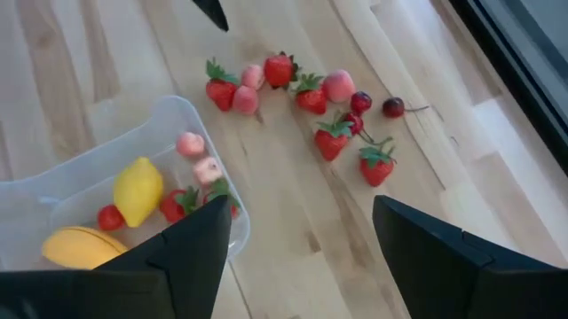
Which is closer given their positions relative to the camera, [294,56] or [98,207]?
[98,207]

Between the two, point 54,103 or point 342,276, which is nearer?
point 342,276

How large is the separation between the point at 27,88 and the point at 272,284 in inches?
13.43

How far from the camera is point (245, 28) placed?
341 millimetres

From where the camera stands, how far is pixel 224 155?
0.304 m

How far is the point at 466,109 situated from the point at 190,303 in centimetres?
35.2

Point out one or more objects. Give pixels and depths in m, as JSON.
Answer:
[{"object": "yellow banana", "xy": [79, 246], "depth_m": 0.248}, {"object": "yellow lemon", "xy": [138, 190], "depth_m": 0.256}]

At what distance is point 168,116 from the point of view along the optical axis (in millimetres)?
302

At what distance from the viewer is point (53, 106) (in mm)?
314

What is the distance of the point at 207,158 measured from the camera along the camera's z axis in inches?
10.88

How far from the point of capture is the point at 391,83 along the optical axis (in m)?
0.327

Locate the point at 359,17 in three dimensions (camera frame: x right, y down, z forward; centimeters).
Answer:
(9.3, -17.0, 34.7)

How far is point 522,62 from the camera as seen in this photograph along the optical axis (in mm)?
315

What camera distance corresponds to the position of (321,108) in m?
0.303

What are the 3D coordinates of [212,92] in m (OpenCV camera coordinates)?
(-0.072, -0.067, 0.295)

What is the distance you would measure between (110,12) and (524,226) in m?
0.518

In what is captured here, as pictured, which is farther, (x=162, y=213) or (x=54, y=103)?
(x=54, y=103)

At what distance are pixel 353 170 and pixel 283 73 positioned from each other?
125 millimetres
